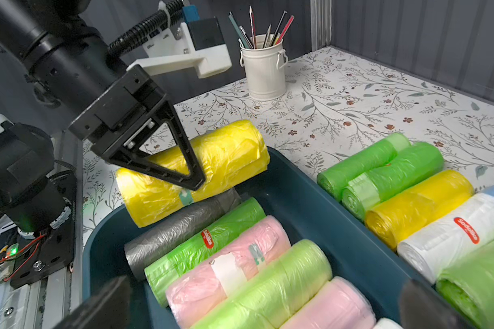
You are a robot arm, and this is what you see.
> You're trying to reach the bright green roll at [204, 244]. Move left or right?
Left
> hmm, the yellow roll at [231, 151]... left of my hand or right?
Left
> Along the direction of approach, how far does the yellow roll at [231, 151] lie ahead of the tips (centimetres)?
16.1cm
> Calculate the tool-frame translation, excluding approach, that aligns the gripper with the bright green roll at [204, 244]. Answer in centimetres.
7.2cm to the left, then 14.6cm down
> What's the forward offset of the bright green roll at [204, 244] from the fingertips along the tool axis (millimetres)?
161mm
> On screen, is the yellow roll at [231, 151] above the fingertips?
Yes
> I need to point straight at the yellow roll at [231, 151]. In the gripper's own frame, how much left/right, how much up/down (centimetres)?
3.5cm to the left, then 3.5cm down
